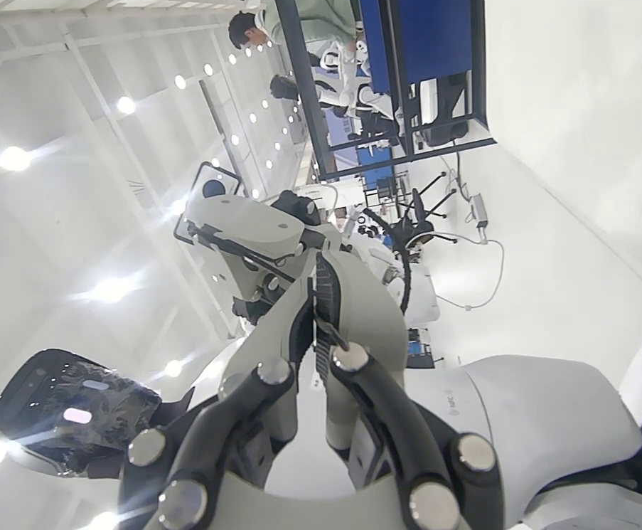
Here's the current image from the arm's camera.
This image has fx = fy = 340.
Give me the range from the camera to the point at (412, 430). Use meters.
0.07
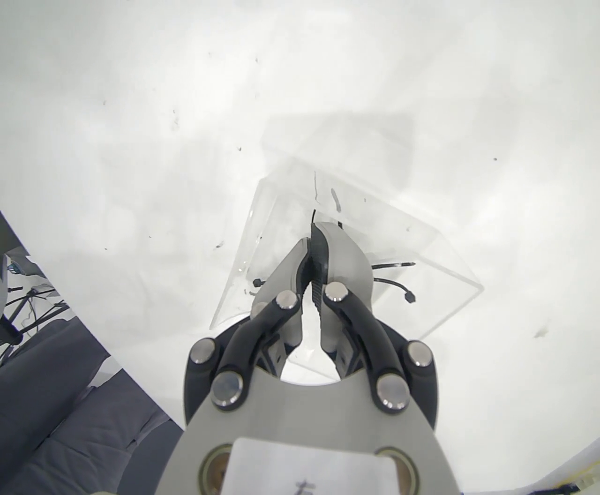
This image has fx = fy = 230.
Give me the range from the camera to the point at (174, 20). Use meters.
0.09
